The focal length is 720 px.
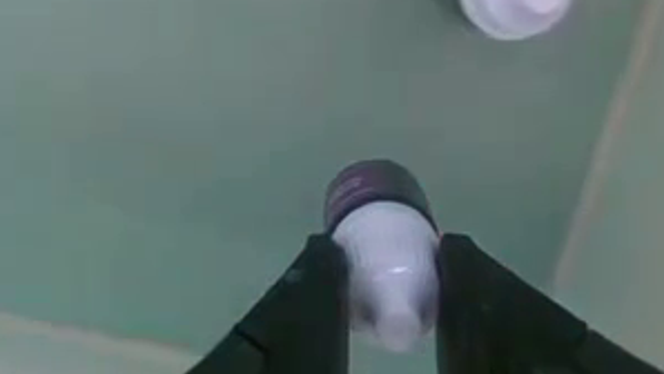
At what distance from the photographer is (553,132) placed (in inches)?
6.24

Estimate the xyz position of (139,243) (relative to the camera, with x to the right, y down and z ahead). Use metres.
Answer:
(-0.045, 0.013, 0.168)

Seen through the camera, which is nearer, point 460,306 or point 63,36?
point 460,306

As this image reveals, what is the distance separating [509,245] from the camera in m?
0.167

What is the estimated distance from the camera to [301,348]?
0.068 metres

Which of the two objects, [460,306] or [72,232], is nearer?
[460,306]

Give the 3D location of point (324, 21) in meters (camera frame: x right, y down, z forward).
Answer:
(-0.002, -0.035, 0.151)

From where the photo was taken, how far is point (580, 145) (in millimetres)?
160

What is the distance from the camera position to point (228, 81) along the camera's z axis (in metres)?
0.156

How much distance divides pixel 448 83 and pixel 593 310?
0.066 meters

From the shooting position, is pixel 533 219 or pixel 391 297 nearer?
pixel 391 297

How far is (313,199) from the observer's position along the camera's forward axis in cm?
16.4

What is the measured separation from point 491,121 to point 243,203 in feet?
0.191

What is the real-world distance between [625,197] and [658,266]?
20 mm

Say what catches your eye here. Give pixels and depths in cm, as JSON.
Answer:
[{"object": "tiny white-capped bottle", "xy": [384, 245], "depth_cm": 9.5}]

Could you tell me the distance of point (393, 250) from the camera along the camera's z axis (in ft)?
0.309

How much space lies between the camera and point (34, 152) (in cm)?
16.1

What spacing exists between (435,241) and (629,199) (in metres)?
0.083
